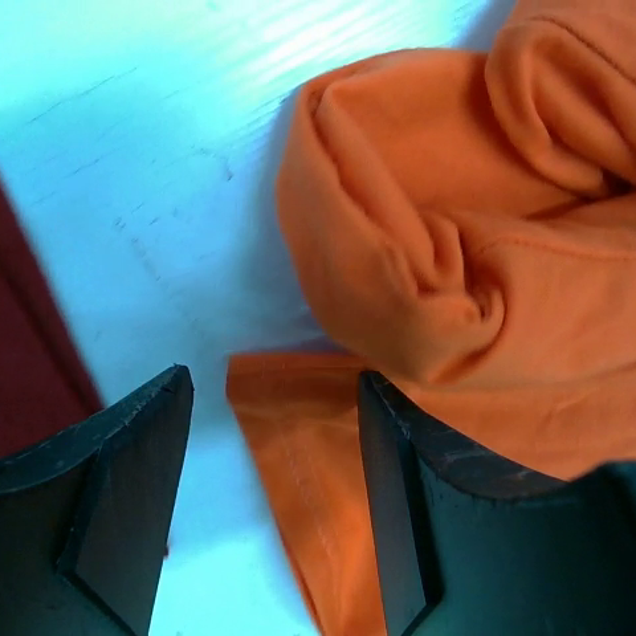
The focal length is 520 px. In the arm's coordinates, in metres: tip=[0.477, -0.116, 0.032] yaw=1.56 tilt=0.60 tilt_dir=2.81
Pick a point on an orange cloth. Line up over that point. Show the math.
Orange cloth: pixel (502, 219)
Where the gripper would land: (265, 364)
Offset right in the picture ≈ 0.062 m
Offset up in the picture ≈ 0.046 m
Picture right, in the arm's axes = (cos(yaw), sin(yaw)) = (cos(1.56), sin(1.56)) = (0.011, 1.000)
Picture up, in the arm's axes = (-sin(yaw), cos(yaw)) = (-1.000, 0.011)
Move = offset right × picture right + offset up × picture up = 0.062 × (0.011, 1.000) + 0.046 × (-1.000, 0.011) = (-0.045, 0.063) m
Goal = tip + move = (0.477, -0.116) + (-0.045, 0.063) = (0.432, -0.053) m
Length of the move = √((-0.045)² + 0.063²) = 0.077 m
Already lined up (within 0.02 m)? 0.077 ≥ 0.02, so no
